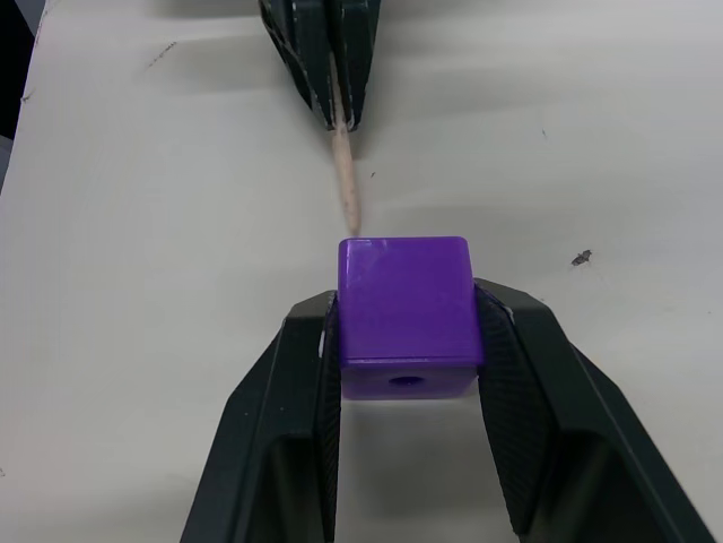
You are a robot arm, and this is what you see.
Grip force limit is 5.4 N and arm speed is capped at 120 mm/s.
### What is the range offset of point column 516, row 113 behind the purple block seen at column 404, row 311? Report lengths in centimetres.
5.3 centimeters

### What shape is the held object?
It is shaped like a cube.

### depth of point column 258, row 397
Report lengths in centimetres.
6.4 centimeters

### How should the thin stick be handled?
Gently, without bending it

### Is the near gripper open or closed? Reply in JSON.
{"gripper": "closed on an object"}

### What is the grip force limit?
5.4 N

